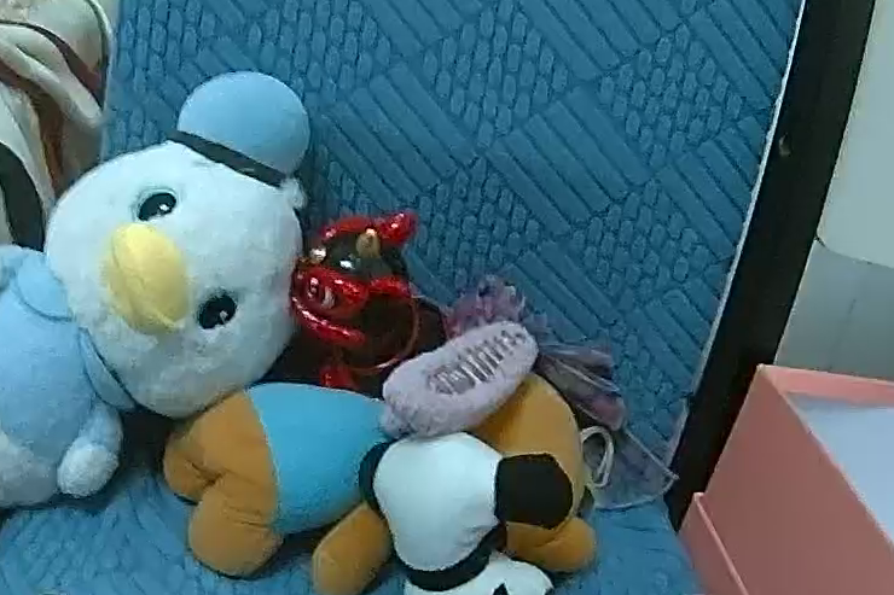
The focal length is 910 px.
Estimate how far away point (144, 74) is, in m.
0.486
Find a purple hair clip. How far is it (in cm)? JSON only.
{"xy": [456, 373], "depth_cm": 44.3}
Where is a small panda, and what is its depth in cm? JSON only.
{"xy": [475, 576], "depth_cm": 41.6}
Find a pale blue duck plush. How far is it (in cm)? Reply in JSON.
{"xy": [132, 298], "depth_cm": 41.2}
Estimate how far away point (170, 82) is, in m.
0.488
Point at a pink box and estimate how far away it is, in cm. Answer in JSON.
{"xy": [806, 540], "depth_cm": 41.8}
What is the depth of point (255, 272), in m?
0.441
